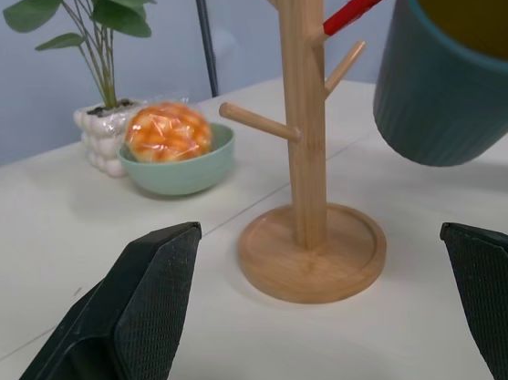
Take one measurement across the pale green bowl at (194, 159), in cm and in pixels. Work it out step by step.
True size ~ 11.2 cm
Edges: (130, 175), (232, 151)
Apparent size = sqrt((232 - 130)**2 + (175 - 151)**2) = 105 px
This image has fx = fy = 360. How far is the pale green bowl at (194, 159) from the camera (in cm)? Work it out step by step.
Depth = focal length * true size / apparent size = 360 * 11.2 / 105 = 38.4 cm
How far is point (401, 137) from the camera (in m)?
0.189
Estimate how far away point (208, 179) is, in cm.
39.6
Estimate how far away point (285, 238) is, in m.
0.311
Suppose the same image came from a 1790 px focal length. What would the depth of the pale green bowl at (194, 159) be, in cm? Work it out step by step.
Depth = focal length * true size / apparent size = 1790 * 11.2 / 105 = 190.9 cm
